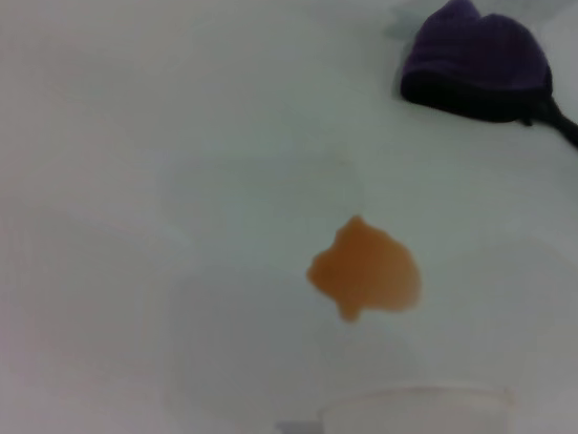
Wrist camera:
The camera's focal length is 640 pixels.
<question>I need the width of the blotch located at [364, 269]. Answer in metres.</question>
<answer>Around 0.046 metres.</answer>
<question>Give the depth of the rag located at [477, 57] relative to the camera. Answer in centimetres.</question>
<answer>Around 38.9 centimetres.</answer>
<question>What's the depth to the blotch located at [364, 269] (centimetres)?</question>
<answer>Around 31.1 centimetres.</answer>
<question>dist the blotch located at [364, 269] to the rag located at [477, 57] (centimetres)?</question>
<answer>Around 16.1 centimetres.</answer>
